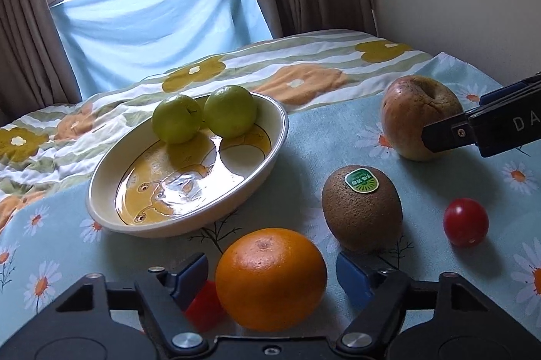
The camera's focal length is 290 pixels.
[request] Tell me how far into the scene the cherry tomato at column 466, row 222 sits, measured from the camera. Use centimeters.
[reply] 14.3
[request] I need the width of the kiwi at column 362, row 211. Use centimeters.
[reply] 4.8
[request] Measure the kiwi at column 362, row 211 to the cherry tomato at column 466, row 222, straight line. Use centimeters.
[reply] 6.8
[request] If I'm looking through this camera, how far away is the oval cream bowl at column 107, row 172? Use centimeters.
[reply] 26.0
